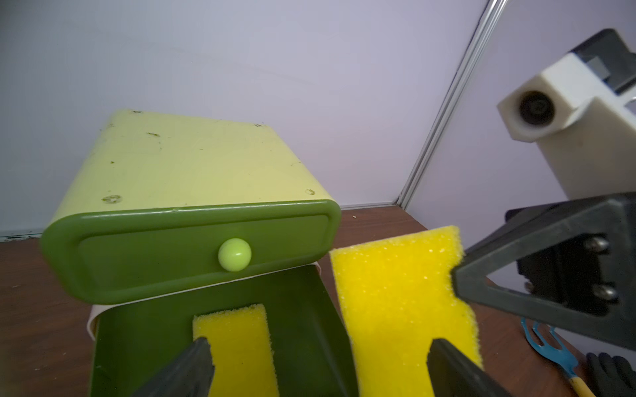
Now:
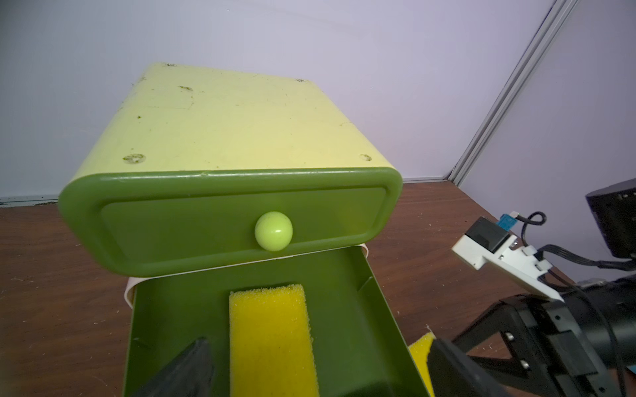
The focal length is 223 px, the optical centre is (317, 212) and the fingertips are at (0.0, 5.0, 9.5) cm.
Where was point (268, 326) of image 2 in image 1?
[231, 344]
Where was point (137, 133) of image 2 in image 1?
[112, 176]
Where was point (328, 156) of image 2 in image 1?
[279, 192]
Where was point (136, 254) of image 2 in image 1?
[108, 282]
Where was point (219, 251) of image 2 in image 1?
[186, 275]
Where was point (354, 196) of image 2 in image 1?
[302, 222]
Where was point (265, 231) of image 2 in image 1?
[227, 255]
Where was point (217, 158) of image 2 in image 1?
[185, 196]
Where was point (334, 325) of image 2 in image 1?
[291, 338]
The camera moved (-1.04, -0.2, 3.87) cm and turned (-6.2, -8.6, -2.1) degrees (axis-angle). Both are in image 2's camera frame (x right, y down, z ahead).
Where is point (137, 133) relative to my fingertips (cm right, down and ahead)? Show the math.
Same point in image 1: (112, 176)
Lens distortion: small
Corrected for the turn = (112, 176) rotated by (6.2, 8.6, 2.1) degrees = (164, 150)
Shift in x = 164 - 137 = 27 px
Pixels from centre = 164 - 317 = -153 px
Depth = (focal length · move right - pixels from centre · move ahead) / shift = (223 · (-1.04) - (-153) · 3.87) / 27 = (-231.92 - (-592.11)) / 27 = 360.19 / 27 = 13.3 cm
Right of the camera ≈ -10.8 cm
Down from the camera ≈ -4.5 cm
From the fingertips = (right, down, depth) - fingertips = (-10.8, -4.5, 13.3) - (0.0, 5.0, 9.5) = (-10.8, -9.5, 3.8) cm
Between the fingers? no
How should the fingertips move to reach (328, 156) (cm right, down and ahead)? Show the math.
Same point in image 1: (279, 192)
Lens distortion: small
Corrected for the turn = (279, 192) rotated by (6.2, 8.6, 2.1) degrees = (314, 167)
Shift in x = 314 - 328 = -14 px
Pixels from centre = 314 - 317 = -3 px
Depth = (focal length · move right - pixels from centre · move ahead) / shift = (223 · (-1.04) - (-3) · 3.87) / (-14) = (-231.92 - (-11.61)) / (-14) = -220.31 / (-14) = 15.7 cm
Right of the camera ≈ 0.8 cm
Down from the camera ≈ -3.7 cm
From the fingertips = (right, down, depth) - fingertips = (0.8, -3.7, 15.7) - (0.0, 5.0, 9.5) = (0.8, -8.7, 6.2) cm
Between the fingers? no
